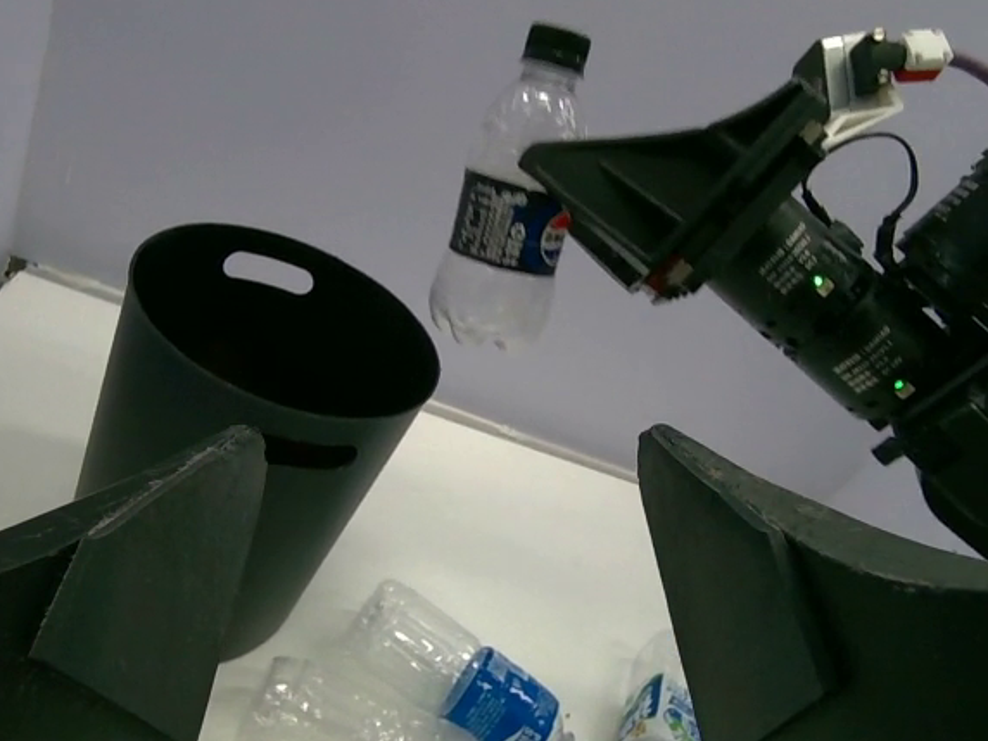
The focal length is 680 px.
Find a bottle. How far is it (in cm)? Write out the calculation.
Location: (494, 277)
Endpoints: (479, 342), (558, 29)
Size in the image = sqrt((558 - 479)^2 + (342 - 29)^2) = 323 px
True size ≈ 15.0 cm
Distance = focal length * true size / size in the image = 680 * 15.0 / 323 = 31.6 cm
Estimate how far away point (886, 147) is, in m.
0.761
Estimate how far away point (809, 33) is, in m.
0.682
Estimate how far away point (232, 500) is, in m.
0.131
